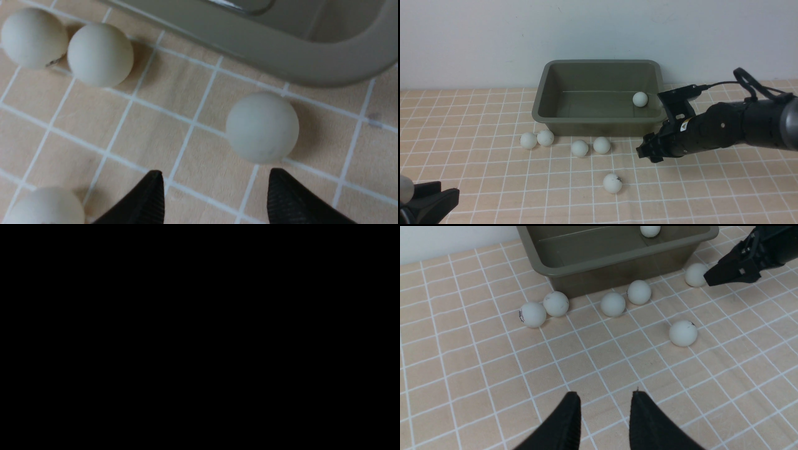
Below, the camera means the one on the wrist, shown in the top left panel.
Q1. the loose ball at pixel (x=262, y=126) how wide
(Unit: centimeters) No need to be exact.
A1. 4 cm

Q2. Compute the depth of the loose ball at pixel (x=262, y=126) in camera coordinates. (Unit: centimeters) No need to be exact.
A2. 14 cm

